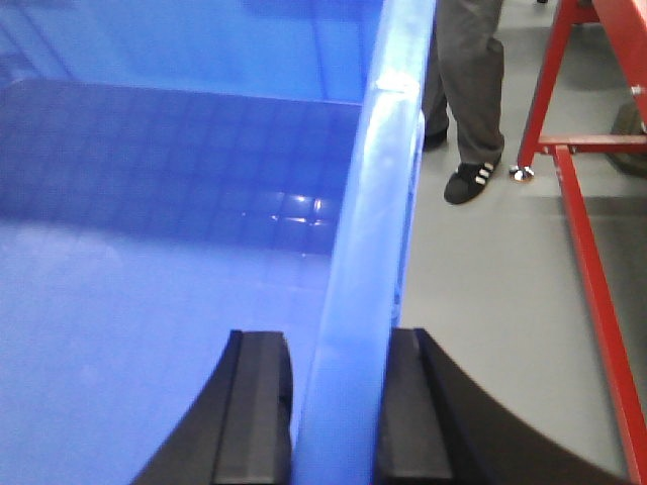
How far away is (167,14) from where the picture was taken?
0.30m

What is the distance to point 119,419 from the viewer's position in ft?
0.82

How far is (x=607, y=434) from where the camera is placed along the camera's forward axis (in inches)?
38.68

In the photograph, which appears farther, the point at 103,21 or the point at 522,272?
the point at 522,272

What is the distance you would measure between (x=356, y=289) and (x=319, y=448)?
3.3 centimetres

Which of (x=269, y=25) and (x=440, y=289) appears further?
(x=440, y=289)

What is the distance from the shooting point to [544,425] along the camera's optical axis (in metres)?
1.02

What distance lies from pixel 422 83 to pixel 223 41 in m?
0.20

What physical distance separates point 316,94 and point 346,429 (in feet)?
0.87

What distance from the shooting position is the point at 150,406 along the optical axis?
25.3 cm

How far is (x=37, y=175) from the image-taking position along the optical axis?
0.35 m

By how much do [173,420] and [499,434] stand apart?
0.24 metres

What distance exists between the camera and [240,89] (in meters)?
0.34

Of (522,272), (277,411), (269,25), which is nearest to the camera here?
(277,411)

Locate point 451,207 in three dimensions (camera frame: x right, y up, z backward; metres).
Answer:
(0.354, 0.048, -1.359)

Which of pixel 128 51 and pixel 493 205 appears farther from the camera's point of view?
pixel 493 205

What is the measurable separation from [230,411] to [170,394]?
191mm

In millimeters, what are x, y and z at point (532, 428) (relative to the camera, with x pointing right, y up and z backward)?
(31, -31, -74)

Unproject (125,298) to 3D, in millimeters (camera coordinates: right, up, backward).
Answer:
(-113, -42, -286)

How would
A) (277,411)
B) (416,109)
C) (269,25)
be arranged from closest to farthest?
(277,411) < (416,109) < (269,25)

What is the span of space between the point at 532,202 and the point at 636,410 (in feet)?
1.82

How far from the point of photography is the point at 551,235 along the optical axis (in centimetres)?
124.0

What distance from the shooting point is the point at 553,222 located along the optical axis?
1.26m
